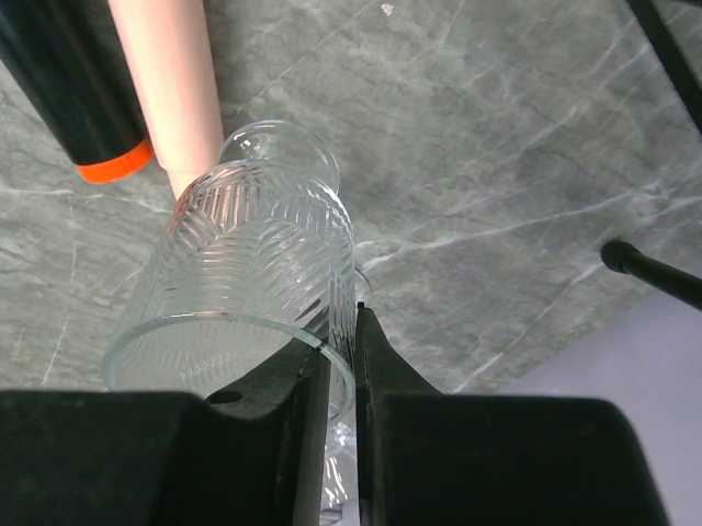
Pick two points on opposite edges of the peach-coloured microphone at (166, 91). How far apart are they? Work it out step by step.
True span ≈ 3.1 cm
Edge pixels: (139, 100), (214, 77)
Apparent span = sqrt((214 - 139)^2 + (100 - 77)^2) = 78 px
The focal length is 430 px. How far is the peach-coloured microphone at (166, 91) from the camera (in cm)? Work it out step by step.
Distance from the camera = focal length * true span / apparent span = 430 * 3.1 / 78 = 17.1 cm
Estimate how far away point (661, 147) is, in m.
0.230
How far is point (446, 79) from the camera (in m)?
0.201
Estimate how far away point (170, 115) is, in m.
0.174
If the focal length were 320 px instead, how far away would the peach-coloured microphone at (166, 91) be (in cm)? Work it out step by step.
Distance from the camera = focal length * true span / apparent span = 320 * 3.1 / 78 = 12.7 cm
